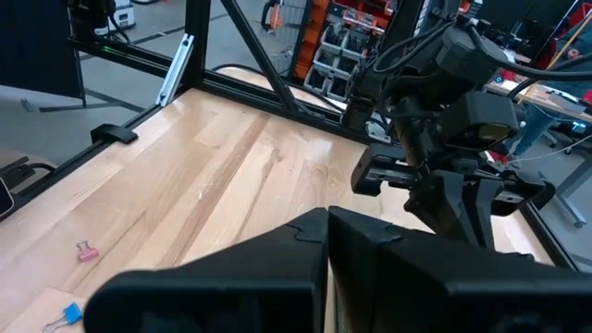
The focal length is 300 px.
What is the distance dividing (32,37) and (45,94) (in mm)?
360

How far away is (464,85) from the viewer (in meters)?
0.30

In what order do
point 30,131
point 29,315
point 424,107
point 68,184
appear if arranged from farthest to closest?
point 30,131 > point 68,184 > point 424,107 > point 29,315

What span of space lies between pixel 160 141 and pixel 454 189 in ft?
1.36

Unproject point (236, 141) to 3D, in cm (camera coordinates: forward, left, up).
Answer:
(52.2, 10.7, 4.6)

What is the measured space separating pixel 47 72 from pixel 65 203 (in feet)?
5.99

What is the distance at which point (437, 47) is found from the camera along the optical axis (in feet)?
0.99

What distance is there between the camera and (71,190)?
35.5cm

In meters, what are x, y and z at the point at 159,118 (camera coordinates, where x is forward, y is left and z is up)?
(0.516, 0.239, 0.085)

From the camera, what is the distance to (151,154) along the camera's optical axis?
1.443 feet

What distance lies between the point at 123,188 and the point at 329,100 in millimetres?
509

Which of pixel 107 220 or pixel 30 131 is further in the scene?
pixel 30 131

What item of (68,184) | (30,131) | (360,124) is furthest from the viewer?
(30,131)

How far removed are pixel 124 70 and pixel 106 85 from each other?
27.6 centimetres

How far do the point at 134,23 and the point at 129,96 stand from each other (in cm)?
142.5

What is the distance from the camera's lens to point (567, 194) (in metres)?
2.43

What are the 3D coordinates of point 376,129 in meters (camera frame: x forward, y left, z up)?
(0.651, -0.173, 0.082)

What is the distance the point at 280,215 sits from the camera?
41.3 centimetres

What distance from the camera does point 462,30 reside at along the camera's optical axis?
30.6 cm

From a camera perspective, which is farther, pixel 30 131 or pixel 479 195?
pixel 30 131

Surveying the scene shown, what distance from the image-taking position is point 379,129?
2.148 ft

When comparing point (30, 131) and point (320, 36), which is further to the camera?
point (320, 36)

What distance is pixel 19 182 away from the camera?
31.9 cm
